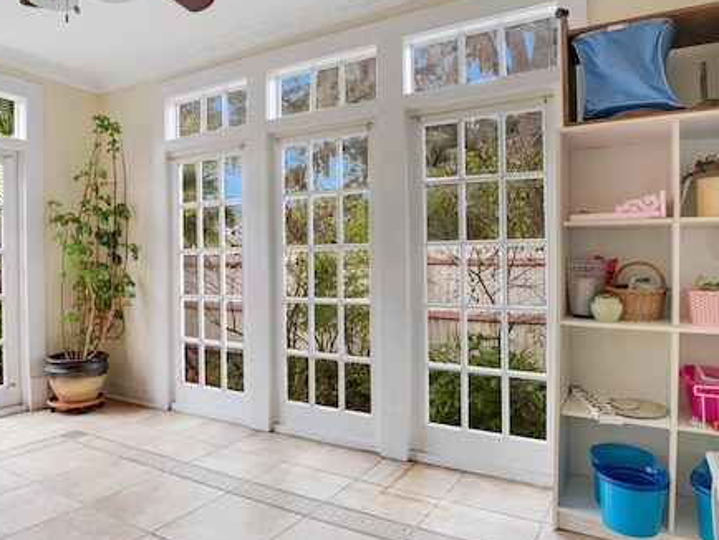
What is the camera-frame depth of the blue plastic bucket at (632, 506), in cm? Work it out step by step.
Edge pixels: (632, 465), (632, 537)
True size across the view ≈ 28.7 cm
Size in pixels = 537 - 465 = 72 px
Focal length ≈ 510 px
Distance from the camera = focal length * true size / size in pixels = 510 * 28.7 / 72 = 203.3 cm
